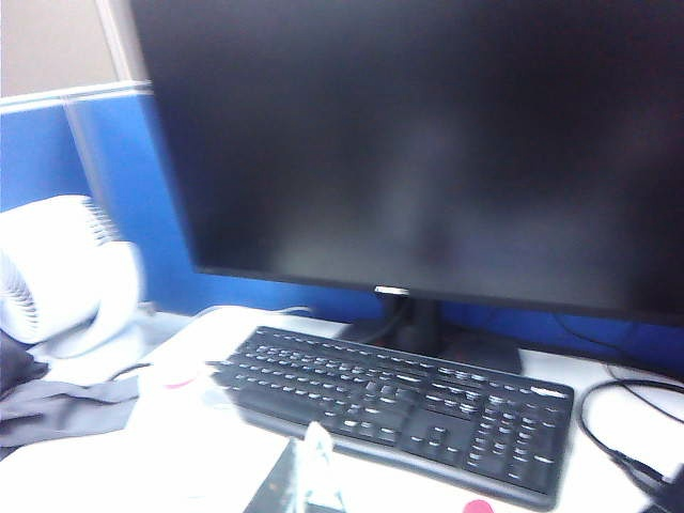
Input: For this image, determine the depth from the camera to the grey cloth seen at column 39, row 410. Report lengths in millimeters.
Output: 600 millimeters
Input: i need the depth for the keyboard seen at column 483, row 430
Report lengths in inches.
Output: 20 inches
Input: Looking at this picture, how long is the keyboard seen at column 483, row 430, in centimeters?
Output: 43 centimeters
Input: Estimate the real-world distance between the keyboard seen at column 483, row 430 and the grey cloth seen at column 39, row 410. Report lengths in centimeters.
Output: 53 centimeters
